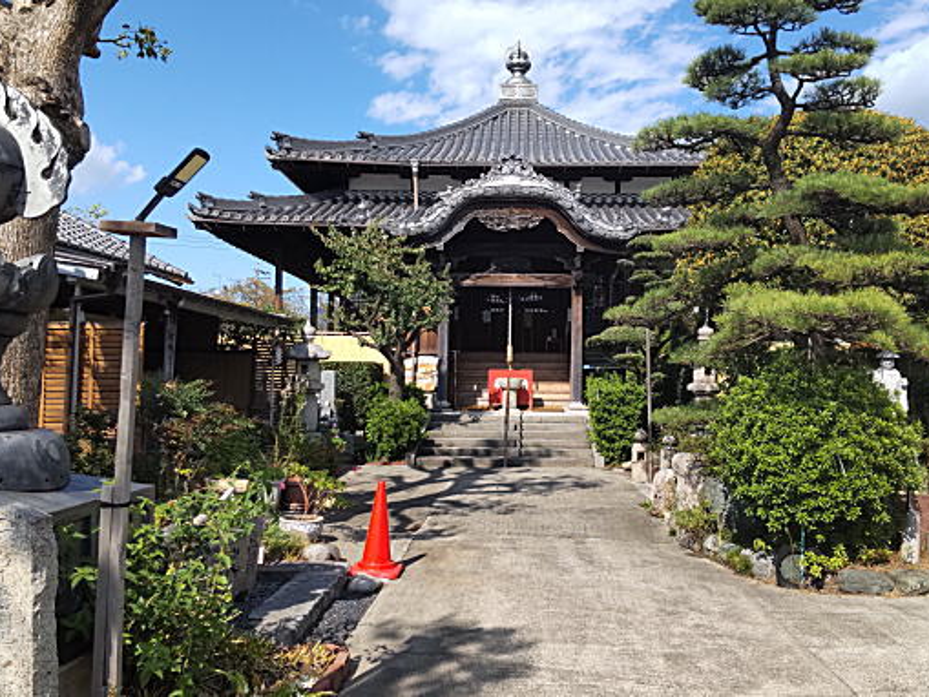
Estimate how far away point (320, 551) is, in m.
6.812
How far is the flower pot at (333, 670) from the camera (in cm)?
414.1
